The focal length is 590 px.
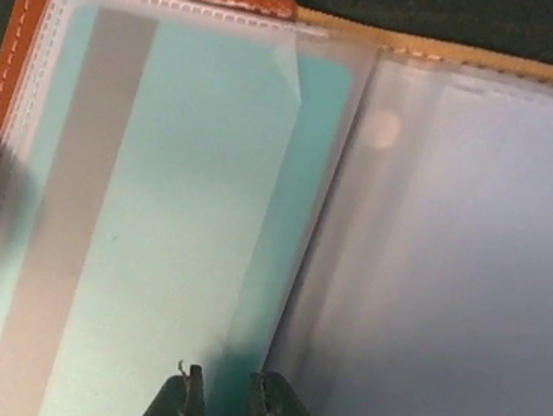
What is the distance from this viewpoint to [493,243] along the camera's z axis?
9.6 centimetres

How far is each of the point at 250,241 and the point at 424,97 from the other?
3.7 centimetres

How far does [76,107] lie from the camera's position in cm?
11.2

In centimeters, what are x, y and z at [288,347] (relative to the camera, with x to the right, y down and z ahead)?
(0.2, 2.4, 10.2)

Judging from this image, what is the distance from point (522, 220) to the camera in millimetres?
95

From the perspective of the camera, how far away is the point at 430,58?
10.2 centimetres

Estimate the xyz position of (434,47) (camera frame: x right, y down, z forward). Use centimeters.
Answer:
(2.6, -2.7, 10.3)

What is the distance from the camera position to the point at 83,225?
11.0cm

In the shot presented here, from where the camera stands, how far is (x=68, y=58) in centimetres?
11.4

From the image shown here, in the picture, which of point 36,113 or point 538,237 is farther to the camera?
point 36,113

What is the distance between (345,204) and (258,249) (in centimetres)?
1.7

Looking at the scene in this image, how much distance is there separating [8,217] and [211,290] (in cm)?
4.5

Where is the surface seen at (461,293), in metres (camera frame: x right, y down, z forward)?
(0.029, 0.013, 0.096)

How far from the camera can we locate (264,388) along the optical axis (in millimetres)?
89

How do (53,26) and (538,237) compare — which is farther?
(53,26)

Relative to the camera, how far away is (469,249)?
9.6 centimetres

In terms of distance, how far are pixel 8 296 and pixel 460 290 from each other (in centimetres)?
8.4

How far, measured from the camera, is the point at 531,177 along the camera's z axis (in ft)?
0.313

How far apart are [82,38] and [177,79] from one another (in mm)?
23
